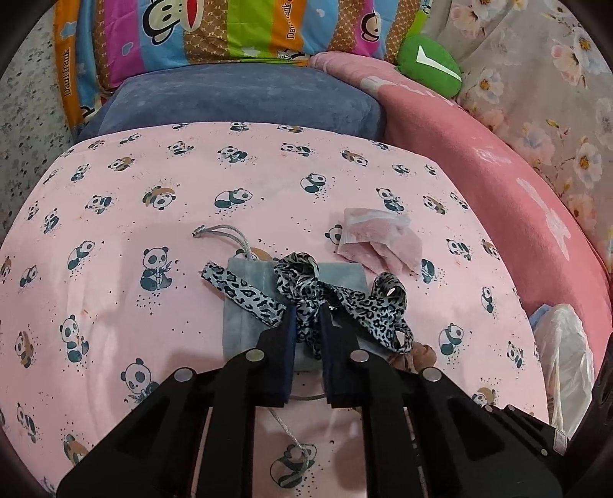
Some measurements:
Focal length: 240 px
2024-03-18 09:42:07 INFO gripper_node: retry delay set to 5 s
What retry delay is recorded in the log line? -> 5 s
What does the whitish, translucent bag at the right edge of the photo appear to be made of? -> It appears to be made of thin plastic.
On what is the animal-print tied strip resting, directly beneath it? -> A grey pouch-like item
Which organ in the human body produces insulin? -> The pancreas
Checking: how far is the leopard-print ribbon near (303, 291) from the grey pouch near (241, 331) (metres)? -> 0.042 m
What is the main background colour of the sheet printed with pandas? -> The main background colour of the sheet is pale pink.
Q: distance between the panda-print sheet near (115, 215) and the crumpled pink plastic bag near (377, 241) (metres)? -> 0.224 m
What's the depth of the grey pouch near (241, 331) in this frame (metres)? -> 0.124 m
